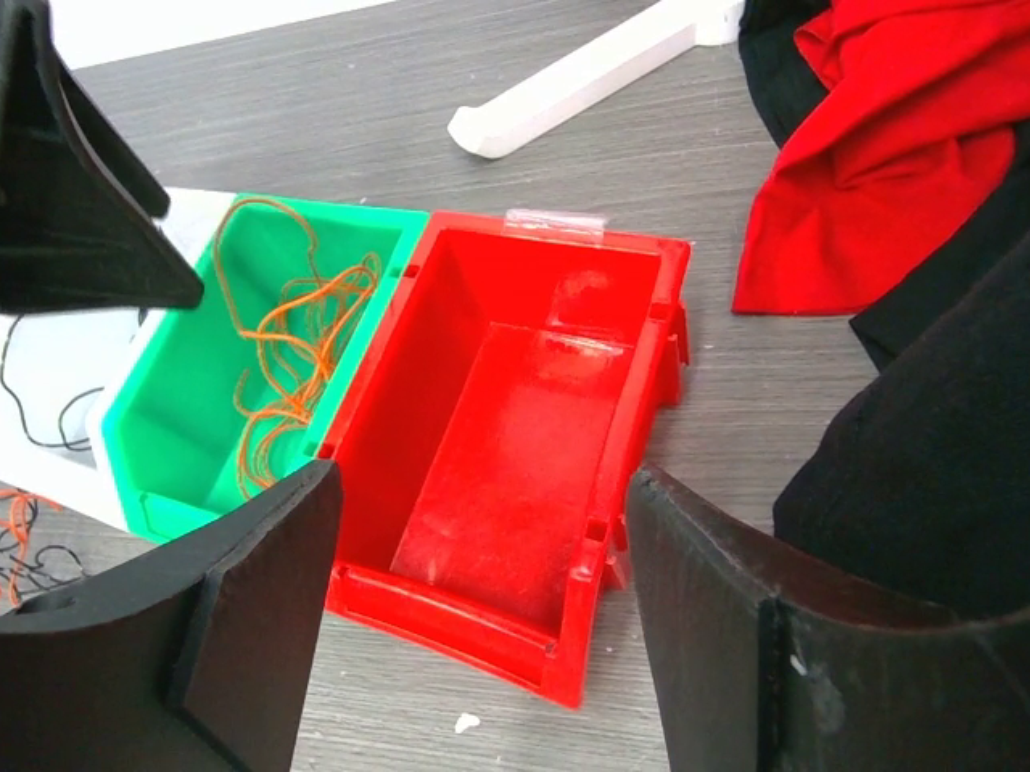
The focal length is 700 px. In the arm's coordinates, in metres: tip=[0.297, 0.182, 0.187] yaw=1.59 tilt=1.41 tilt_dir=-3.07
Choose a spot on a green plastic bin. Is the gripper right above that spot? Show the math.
Green plastic bin: at (171, 422)
Spot straight below the gripper: (575, 595)
Error right in the picture: about -0.202 m
Error up in the picture: about 0.106 m
Picture right, in the arm's axes = (cos(yaw), sin(yaw)) = (cos(1.59), sin(1.59)) = (-0.019, 1.000)
Picture up, in the arm's axes = (-sin(yaw), cos(yaw)) = (-1.000, -0.019)
Move = error right * picture right + error up * picture up = -0.202 * (-0.019, 1.000) + 0.106 * (-1.000, -0.019) = (-0.102, -0.204) m
Goal = tip + move = (0.297, 0.182) + (-0.102, -0.204) = (0.195, -0.022) m
Length of the move = sqrt((-0.102)^2 + (-0.204)^2) = 0.228 m
Lined up (within 0.02 m)? 0.228 >= 0.02, so no
